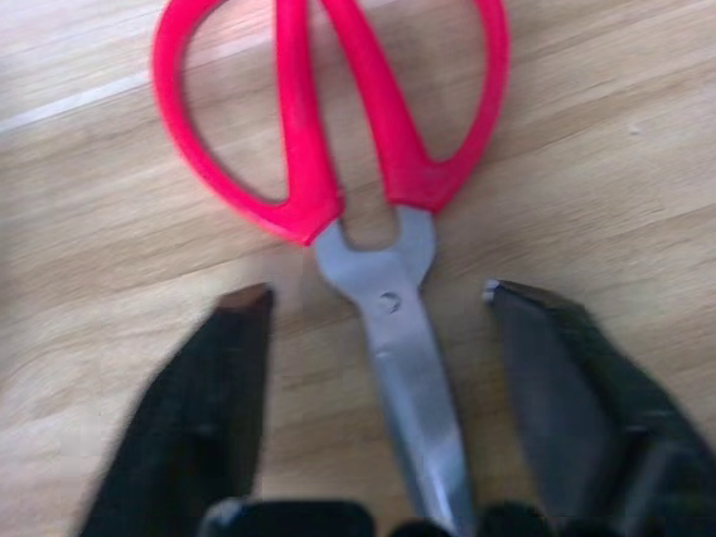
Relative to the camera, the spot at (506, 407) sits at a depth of 4.0 inches.
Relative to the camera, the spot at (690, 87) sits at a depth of 4.5 inches.
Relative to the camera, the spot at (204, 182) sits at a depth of 4.7 inches.
